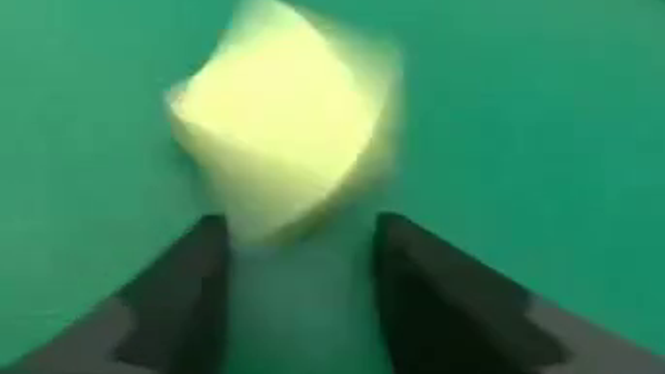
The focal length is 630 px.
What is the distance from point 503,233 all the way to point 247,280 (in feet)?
0.146

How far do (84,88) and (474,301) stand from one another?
0.077 meters

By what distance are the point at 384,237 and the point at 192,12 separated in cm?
5.7

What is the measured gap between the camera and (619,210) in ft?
0.383

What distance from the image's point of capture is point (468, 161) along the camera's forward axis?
0.116m

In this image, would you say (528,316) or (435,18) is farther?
(435,18)

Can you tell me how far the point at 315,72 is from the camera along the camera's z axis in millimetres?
106

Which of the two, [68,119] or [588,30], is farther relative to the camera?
[588,30]

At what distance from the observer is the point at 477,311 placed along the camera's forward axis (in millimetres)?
74

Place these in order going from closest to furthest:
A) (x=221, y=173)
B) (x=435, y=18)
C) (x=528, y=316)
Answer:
1. (x=528, y=316)
2. (x=221, y=173)
3. (x=435, y=18)

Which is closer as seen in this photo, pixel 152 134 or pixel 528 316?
pixel 528 316

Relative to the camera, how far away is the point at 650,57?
0.128 metres

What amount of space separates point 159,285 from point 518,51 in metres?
0.084

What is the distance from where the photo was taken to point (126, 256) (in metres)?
0.102

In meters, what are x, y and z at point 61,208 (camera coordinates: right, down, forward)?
(-0.047, 0.004, 0.102)

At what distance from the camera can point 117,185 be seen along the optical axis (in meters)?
0.105

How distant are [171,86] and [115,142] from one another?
0.049ft

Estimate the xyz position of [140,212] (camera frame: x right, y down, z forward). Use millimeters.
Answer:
(-33, 4, 104)

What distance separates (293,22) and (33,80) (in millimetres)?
50

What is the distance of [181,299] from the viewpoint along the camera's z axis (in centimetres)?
7.1

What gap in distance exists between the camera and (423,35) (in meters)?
0.123

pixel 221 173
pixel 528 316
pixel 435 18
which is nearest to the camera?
pixel 528 316

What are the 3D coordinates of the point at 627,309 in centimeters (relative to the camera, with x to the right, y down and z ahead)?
(4.7, 1.9, 11.1)
